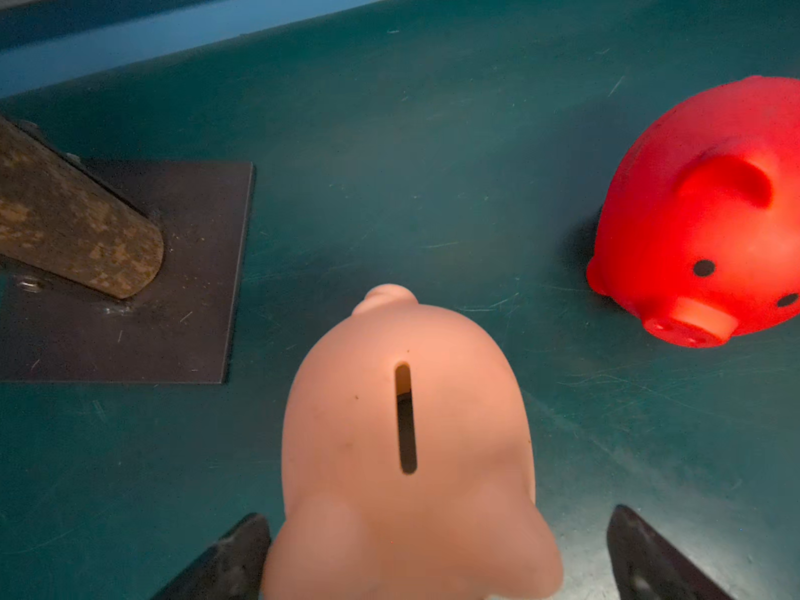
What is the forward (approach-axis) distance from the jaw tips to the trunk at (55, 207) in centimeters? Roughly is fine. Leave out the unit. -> 9
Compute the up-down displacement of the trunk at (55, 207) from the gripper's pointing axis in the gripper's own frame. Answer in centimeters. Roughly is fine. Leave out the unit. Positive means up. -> 6
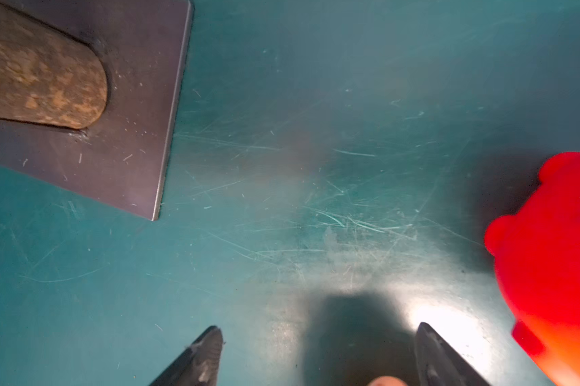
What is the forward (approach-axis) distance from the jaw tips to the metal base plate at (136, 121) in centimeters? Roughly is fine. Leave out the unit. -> 11
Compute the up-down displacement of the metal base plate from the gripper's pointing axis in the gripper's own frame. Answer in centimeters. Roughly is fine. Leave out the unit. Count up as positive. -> 6
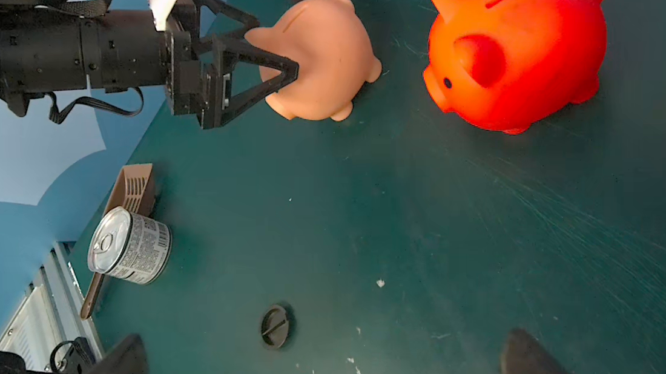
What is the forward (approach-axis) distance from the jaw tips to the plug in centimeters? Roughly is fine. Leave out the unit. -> 20
